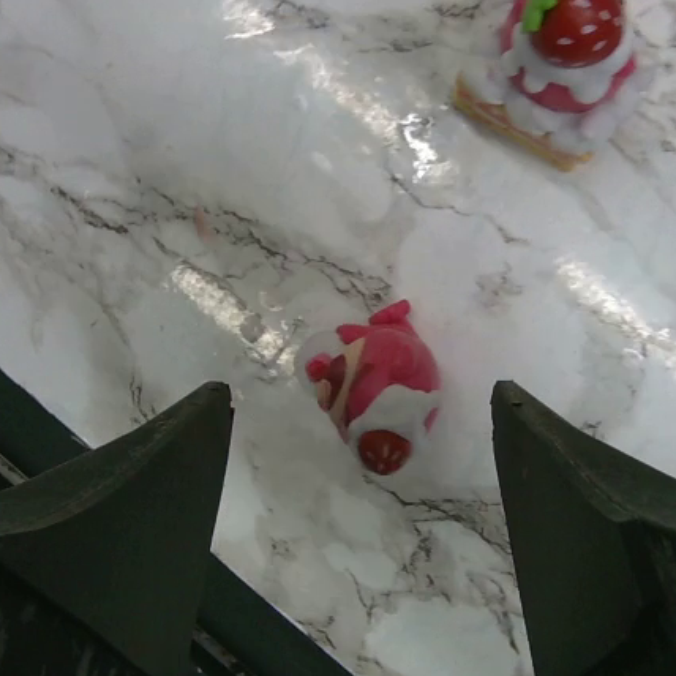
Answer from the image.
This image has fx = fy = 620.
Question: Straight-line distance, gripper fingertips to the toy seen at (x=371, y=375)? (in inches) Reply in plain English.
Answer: It measures 0.6 inches.

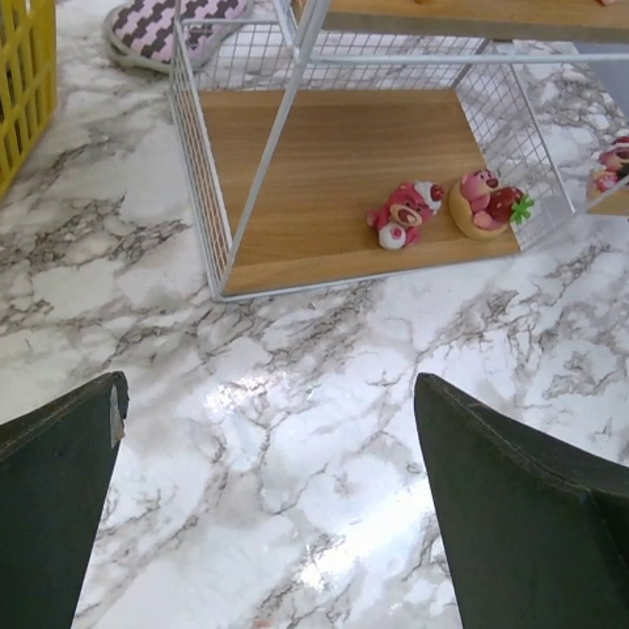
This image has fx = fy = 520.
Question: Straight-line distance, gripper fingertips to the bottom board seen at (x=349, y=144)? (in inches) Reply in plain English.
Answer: It measures 14.8 inches.

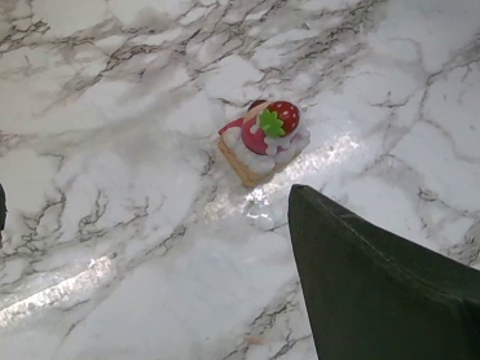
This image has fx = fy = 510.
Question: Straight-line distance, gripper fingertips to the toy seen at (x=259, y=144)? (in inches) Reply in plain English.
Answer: It measures 6.8 inches.

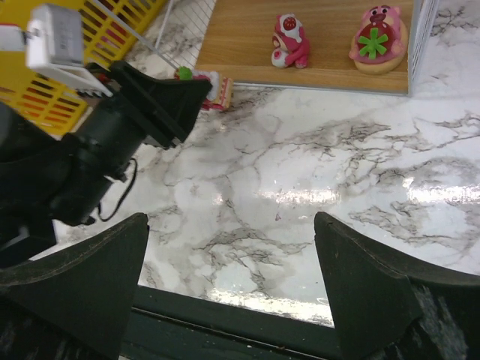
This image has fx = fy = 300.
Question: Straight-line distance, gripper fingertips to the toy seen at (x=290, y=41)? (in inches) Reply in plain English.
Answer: It measures 9.7 inches.

